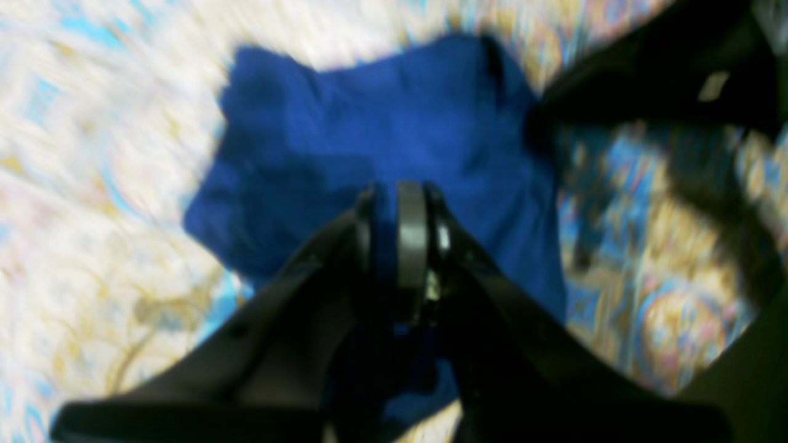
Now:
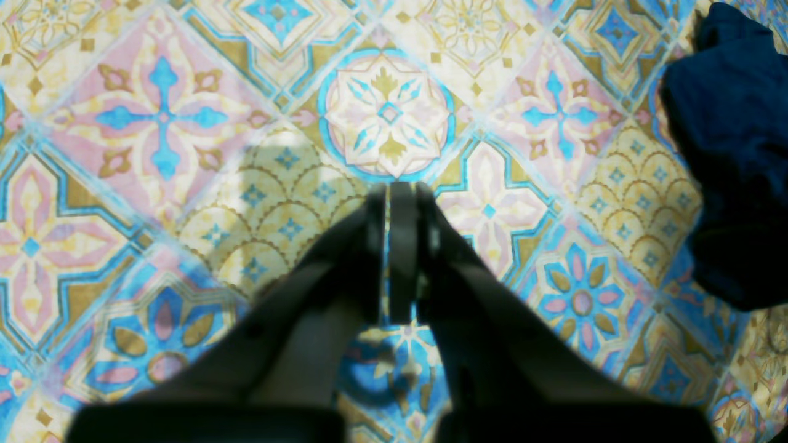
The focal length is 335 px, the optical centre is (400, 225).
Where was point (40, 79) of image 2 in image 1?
out of view
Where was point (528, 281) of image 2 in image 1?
hidden
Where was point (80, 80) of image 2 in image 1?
out of view
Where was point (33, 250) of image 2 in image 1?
out of view
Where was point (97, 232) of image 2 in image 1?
out of view
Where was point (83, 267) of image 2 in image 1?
out of view
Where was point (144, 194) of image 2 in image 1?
out of view
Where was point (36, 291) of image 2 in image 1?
out of view
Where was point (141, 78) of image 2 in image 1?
out of view
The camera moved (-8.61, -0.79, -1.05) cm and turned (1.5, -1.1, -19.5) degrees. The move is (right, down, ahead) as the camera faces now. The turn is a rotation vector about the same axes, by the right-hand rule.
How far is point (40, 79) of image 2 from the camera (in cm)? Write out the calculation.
Same point in image 1: out of view, so can't triangulate
Depth by eye: about 16.5 cm
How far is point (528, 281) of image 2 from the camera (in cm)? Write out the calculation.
Same point in image 1: hidden, so can't triangulate
Depth by eye: about 21.9 cm
